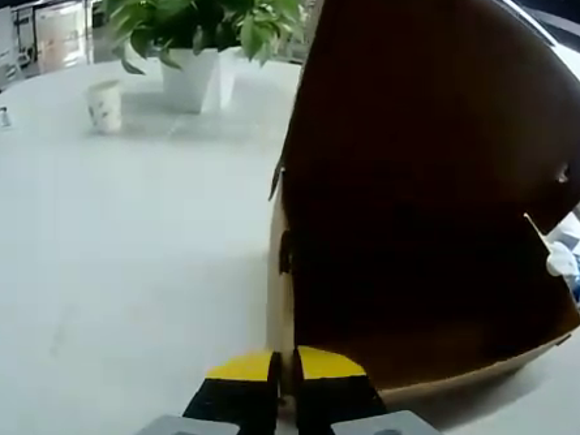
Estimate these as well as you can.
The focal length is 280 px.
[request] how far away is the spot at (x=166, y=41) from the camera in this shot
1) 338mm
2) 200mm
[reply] 1
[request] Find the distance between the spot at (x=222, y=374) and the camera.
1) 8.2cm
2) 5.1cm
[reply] 1
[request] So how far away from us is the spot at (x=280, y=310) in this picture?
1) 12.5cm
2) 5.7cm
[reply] 1
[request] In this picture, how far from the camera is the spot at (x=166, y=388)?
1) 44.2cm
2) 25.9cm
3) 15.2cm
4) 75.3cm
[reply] 3
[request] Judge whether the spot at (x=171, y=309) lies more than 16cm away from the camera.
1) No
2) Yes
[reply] 2
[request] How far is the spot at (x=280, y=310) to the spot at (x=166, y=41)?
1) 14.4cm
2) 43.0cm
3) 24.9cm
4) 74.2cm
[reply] 2
